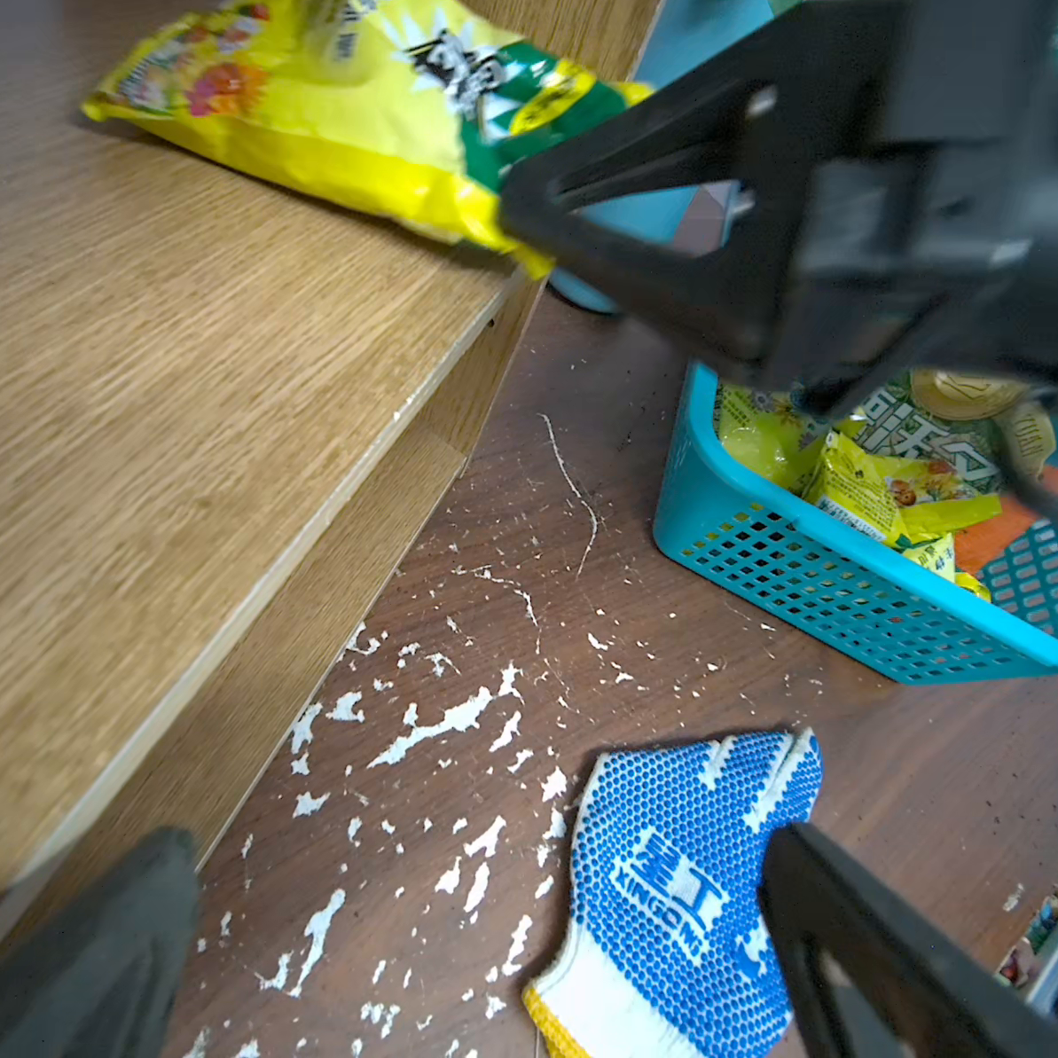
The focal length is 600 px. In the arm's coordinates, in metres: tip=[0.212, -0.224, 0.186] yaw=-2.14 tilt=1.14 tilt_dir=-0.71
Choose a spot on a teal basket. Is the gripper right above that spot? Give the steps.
Teal basket: pixel (736, 528)
Spot straight below the gripper: (329, 942)
Offset right in the picture ≈ 0.189 m
Offset up in the picture ≈ 0.176 m
Picture right, in the arm's axes = (cos(yaw), sin(yaw)) = (cos(-2.14), sin(-2.14)) = (-0.539, -0.842)
Picture up, in the arm's axes = (-sin(yaw), cos(yaw)) = (0.842, -0.539)
Move = offset right × picture right + offset up × picture up = 0.189 × (-0.539, -0.842) + 0.176 × (0.842, -0.539) = (0.046, -0.254) m
Goal = tip + move = (0.212, -0.224) + (0.046, -0.254) = (0.258, -0.478) m
Distance to move = √(0.046² + (-0.254)²) = 0.258 m
Lined up (within 0.02 m)? 0.258 ≥ 0.02, so no
